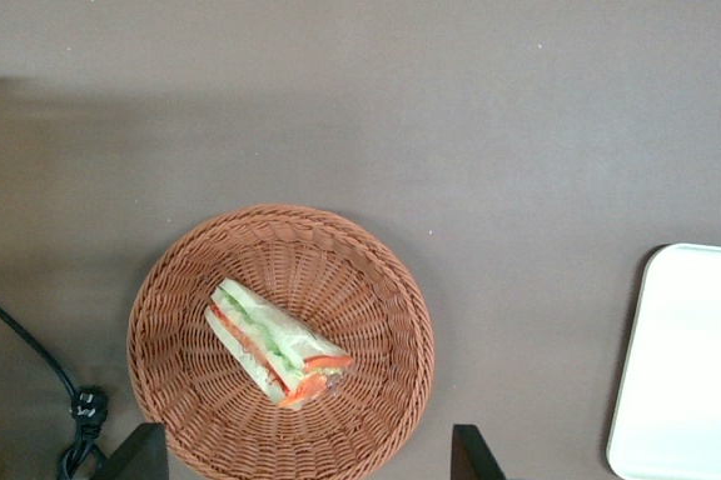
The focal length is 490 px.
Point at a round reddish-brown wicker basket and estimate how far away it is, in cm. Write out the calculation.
Pixel: (184, 434)
Edges: (128, 352), (433, 352)
Apparent size = 433 - 128 = 305 px
Real size: about 29.3 cm
Depth = focal length * real size / apparent size = 490 * 29.3 / 305 = 47.1 cm
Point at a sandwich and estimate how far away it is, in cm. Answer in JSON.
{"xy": [273, 346], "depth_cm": 41.5}
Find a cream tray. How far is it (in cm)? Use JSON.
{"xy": [690, 370], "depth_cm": 51.4}
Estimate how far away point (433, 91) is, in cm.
47.5
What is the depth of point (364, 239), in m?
0.445
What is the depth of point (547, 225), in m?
0.495
